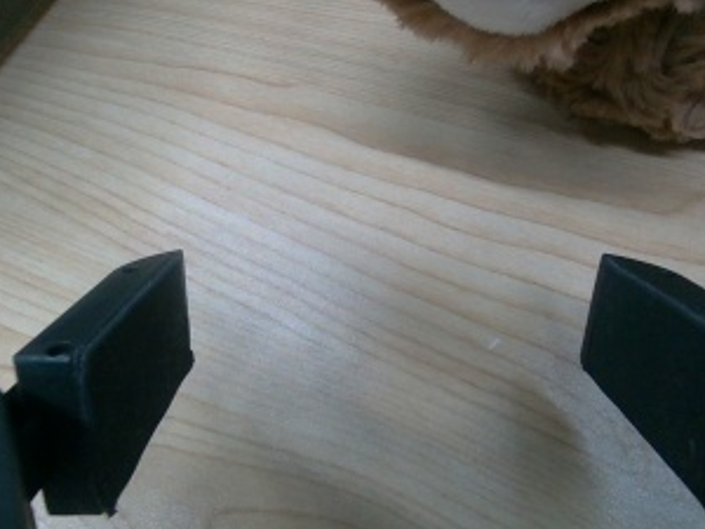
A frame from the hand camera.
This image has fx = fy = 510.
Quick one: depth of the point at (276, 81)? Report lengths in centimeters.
18.6 centimeters

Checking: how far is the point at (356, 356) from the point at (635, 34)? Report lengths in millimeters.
106 millimeters

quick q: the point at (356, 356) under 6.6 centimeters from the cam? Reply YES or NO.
NO

